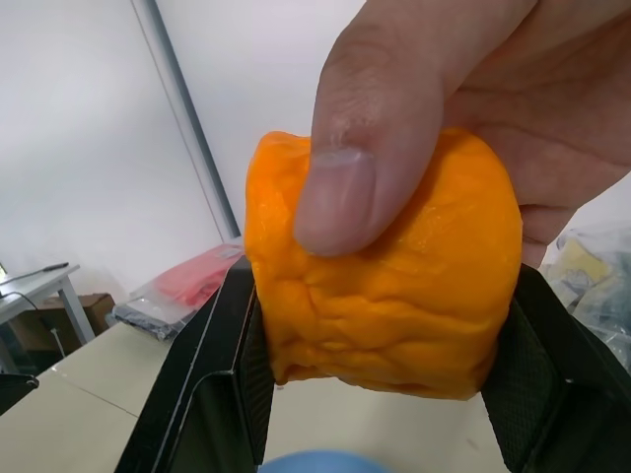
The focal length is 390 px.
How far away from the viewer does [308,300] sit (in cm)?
6.9

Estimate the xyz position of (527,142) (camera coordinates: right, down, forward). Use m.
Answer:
(0.061, -0.026, 0.108)

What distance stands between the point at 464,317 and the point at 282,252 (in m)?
0.032

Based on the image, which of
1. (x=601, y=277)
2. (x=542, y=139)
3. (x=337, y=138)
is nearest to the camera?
(x=337, y=138)

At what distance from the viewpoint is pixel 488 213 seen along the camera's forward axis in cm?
6.3

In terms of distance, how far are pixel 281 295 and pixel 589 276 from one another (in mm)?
388

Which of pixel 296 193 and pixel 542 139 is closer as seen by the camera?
pixel 296 193

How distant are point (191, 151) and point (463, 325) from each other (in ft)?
3.198

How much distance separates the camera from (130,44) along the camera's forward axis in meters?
0.903

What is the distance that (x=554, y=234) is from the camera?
0.411 ft

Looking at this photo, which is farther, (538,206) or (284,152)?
(538,206)

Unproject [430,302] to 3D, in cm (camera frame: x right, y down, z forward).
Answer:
(2.0, 1.1, 6.4)

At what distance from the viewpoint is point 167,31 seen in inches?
34.28

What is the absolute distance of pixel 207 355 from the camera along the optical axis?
0.203ft

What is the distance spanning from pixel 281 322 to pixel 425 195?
0.110 feet

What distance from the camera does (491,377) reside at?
0.244ft

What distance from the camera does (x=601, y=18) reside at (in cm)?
7.7

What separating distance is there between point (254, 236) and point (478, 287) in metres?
0.039

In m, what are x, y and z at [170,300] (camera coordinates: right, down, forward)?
(-0.237, 0.108, 0.653)

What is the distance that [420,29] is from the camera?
6.1 cm

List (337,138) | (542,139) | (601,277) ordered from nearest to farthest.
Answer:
(337,138)
(542,139)
(601,277)

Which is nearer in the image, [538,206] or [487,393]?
[487,393]

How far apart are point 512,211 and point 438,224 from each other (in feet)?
0.042
